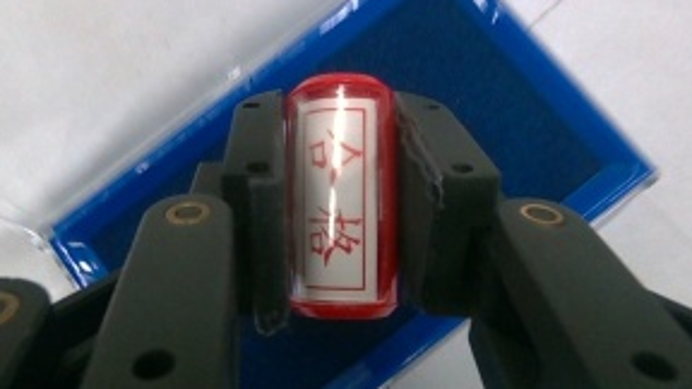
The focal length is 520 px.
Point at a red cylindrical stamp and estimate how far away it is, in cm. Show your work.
Position in the image: (339, 106)
Edges: (341, 75), (341, 318)
Size in the image = 318 − 75 = 243 px
Real size ≈ 4.8 cm
Depth = focal length × real size / size in the image = 520 × 4.8 / 243 = 10.3 cm
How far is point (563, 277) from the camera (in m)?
0.067
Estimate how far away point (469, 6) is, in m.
0.136
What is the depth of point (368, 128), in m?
0.103
